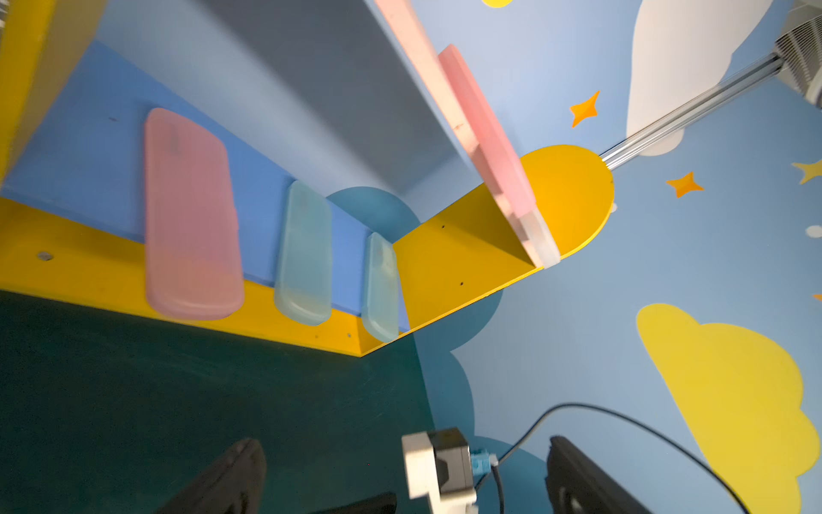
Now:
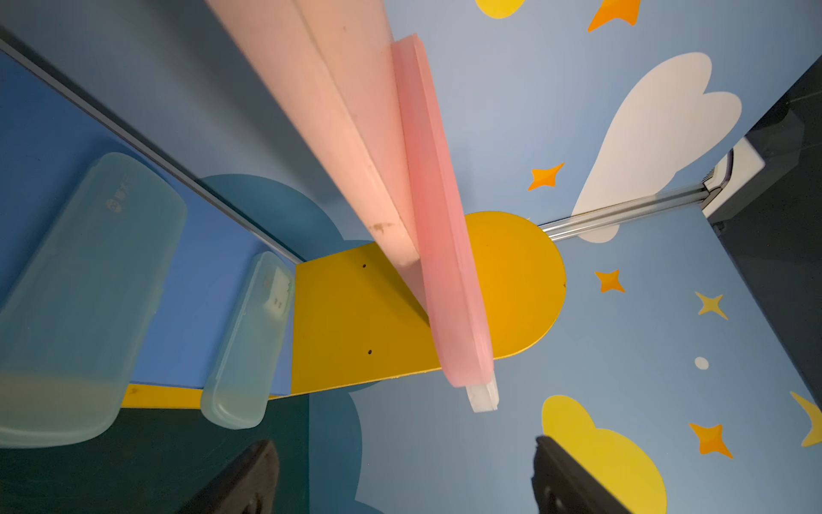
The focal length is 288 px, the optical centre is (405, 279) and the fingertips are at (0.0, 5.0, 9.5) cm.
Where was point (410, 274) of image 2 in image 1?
[476, 156]
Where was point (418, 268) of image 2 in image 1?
[479, 149]
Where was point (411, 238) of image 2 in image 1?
[472, 131]
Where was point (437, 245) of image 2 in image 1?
[486, 132]
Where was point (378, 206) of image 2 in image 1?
[455, 113]
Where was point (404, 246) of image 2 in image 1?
[471, 137]
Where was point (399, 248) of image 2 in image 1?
[468, 139]
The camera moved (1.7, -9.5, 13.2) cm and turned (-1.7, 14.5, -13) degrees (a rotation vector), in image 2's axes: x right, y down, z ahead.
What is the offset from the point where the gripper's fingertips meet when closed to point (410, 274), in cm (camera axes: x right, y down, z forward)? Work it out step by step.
Match in image 1: (476, 156)
Lens distortion: small, but non-square pixels can throw off triangulation
Depth ~ 13.1 cm
Right of the camera = (x - centre x) * depth / focal length = (410 - 405) * 13.1 / 288 = 0.2 cm
Down from the camera = (y - centre y) * depth / focal length = (274 - 279) * 13.1 / 288 = -0.2 cm
Offset = (right, down, depth) - fingertips = (0.2, -0.2, 13.1) - (0.0, 5.0, 9.5) = (0.2, -5.2, 3.6) cm
Would the fingertips close on that exact spot? no
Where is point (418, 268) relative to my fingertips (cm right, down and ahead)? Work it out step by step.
Match in image 1: (479, 149)
Lens distortion: small, but non-square pixels can throw off triangulation
Depth ~ 12.7 cm
Right of the camera = (x - centre x) * depth / focal length = (418 - 405) * 12.7 / 288 = 0.6 cm
Down from the camera = (y - centre y) * depth / focal length = (268 - 279) * 12.7 / 288 = -0.5 cm
Offset = (right, down, depth) - fingertips = (0.6, -0.5, 12.7) - (0.0, 5.0, 9.5) = (0.6, -5.5, 3.2) cm
Would the fingertips close on that exact spot? no
